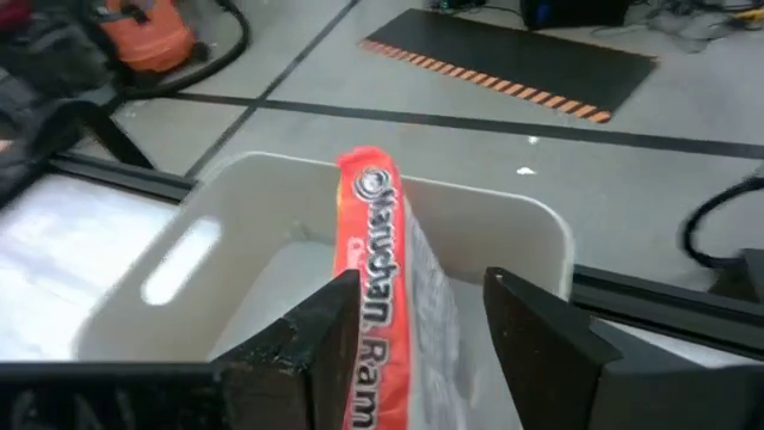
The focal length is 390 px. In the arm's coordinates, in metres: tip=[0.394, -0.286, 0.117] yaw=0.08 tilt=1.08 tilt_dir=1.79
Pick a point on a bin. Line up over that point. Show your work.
Bin: pixel (253, 225)
Spot straight below the gripper: (433, 321)
Gap right in the image ~ -0.116 m
Gap up in the image ~ 0.102 m
Image right, in the arm's axes = (cos(yaw), sin(yaw)) = (cos(0.08), sin(0.08)) = (0.997, 0.080)
Image up, in the arm's axes = (-sin(yaw), cos(yaw)) = (-0.080, 0.997)
Move = gap right * image right + gap up * image up = -0.116 * (0.997, 0.080) + 0.102 * (-0.080, 0.997) = (-0.124, 0.092) m
Target = tip + move = (0.394, -0.286) + (-0.124, 0.092) = (0.270, -0.194) m
Distance to move = sqrt((-0.124)**2 + 0.092**2) = 0.154 m
Lined up before the move (within 0.02 m)? 0.154 >= 0.02, so no
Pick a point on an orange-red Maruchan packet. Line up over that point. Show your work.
Orange-red Maruchan packet: pixel (370, 251)
Spot straight below the gripper: (433, 321)
Gap right in the image ~ -0.017 m
Gap up in the image ~ 0.018 m
Image right, in the arm's axes = (cos(yaw), sin(yaw)) = (cos(0.08), sin(0.08)) = (0.997, 0.080)
Image up, in the arm's axes = (-sin(yaw), cos(yaw)) = (-0.080, 0.997)
Move = gap right * image right + gap up * image up = -0.017 * (0.997, 0.080) + 0.018 * (-0.080, 0.997) = (-0.018, 0.017) m
Target = tip + move = (0.394, -0.286) + (-0.018, 0.017) = (0.376, -0.269) m
Distance to move = sqrt((-0.018)**2 + 0.017**2) = 0.025 m
Lined up before the move (within 0.02 m)? 0.025 >= 0.02, so no
